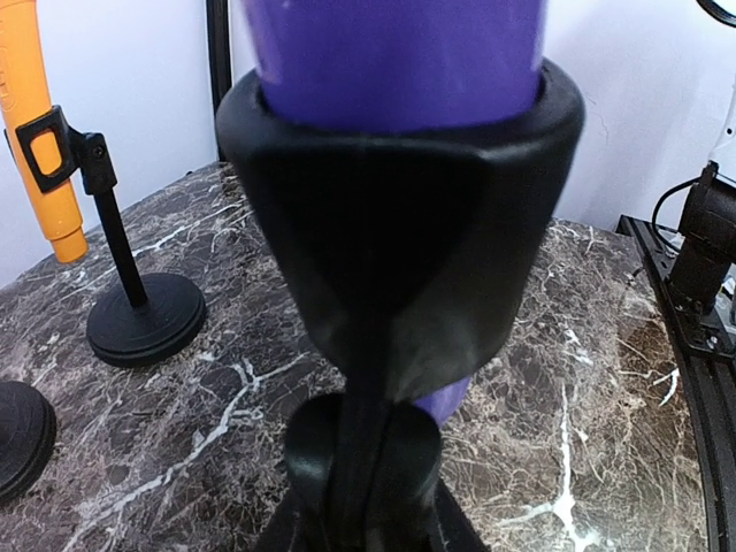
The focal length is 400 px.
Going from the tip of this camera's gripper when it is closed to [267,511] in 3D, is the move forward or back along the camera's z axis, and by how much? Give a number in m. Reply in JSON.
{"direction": "forward", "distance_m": 0.095}

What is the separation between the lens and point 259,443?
0.224m

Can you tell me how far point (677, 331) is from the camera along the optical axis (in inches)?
11.53

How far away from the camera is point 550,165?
36mm

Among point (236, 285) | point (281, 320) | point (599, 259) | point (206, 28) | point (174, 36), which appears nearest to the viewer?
point (281, 320)

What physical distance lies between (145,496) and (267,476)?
0.077m

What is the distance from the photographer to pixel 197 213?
0.493 m

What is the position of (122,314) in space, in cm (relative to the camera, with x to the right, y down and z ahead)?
(-19.8, 3.1, 29.0)

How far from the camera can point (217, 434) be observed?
0.228m

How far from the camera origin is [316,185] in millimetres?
38

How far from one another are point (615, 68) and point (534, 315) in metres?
0.395

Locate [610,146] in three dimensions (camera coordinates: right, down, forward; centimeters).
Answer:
(37.1, -19.3, 47.9)

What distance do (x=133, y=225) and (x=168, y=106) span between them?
0.250 m

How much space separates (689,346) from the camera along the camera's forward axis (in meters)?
0.271

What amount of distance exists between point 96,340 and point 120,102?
0.410 metres

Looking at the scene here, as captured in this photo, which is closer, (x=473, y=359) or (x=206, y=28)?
(x=473, y=359)

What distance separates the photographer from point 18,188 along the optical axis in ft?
1.202

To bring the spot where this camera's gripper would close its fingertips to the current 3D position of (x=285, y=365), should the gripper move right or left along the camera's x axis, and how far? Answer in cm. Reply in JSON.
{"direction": "left", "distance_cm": 5.5}

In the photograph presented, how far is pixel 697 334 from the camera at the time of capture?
0.283 metres

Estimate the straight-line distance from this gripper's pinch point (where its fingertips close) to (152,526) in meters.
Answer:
0.165

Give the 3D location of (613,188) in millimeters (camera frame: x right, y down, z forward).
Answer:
(390, -136, 506)

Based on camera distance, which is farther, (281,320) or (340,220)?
(281,320)

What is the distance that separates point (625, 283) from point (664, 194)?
8.89 inches

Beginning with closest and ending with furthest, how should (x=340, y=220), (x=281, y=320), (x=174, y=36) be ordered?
1. (x=340, y=220)
2. (x=281, y=320)
3. (x=174, y=36)

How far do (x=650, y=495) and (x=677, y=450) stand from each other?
0.165 feet

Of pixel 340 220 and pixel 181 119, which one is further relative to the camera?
pixel 181 119

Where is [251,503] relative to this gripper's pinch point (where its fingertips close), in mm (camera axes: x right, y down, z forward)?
(-62, 72, 98)
